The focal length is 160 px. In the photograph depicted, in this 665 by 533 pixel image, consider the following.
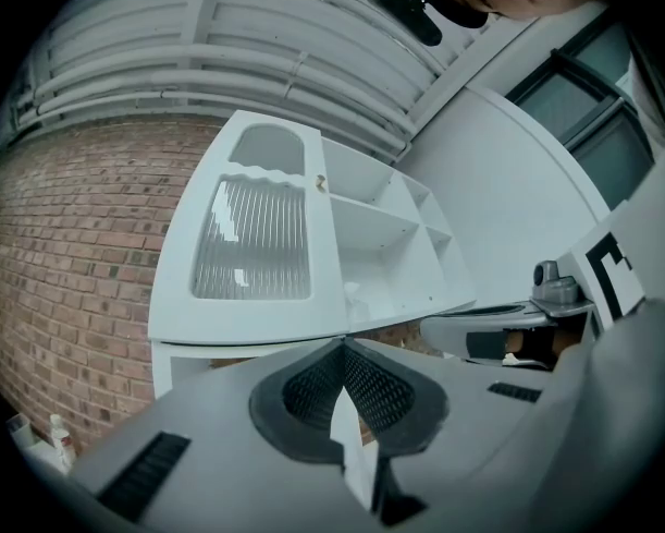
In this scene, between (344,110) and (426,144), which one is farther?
(426,144)

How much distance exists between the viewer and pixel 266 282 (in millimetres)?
239

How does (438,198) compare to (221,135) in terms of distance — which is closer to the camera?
(221,135)

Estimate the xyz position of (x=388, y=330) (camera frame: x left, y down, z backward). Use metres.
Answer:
(-0.237, 0.279, -0.663)

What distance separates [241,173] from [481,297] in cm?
118.8

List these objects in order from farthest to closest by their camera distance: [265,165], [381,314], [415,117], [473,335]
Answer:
[415,117] > [381,314] > [265,165] > [473,335]

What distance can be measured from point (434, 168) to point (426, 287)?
3.463ft

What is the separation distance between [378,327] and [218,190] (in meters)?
0.397

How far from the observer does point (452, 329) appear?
0.099 metres

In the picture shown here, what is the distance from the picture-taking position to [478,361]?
0.262 ft

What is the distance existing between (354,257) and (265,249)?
0.429 m

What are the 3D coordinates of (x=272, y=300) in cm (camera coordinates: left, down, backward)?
(8.5, 4.8, -22.6)

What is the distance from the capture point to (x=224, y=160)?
269mm

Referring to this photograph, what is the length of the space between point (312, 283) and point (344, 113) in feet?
3.704

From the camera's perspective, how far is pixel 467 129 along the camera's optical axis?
0.728 meters

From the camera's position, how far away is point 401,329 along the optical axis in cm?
69.4

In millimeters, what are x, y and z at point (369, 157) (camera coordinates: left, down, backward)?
(-147, -440, -579)

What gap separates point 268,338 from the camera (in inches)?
8.05

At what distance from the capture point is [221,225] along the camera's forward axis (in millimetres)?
237

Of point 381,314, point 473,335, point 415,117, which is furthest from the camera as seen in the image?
point 415,117

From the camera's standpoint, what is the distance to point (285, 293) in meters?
0.244

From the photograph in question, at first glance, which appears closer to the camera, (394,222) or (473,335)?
(473,335)

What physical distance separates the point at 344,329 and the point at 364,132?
130.8 centimetres
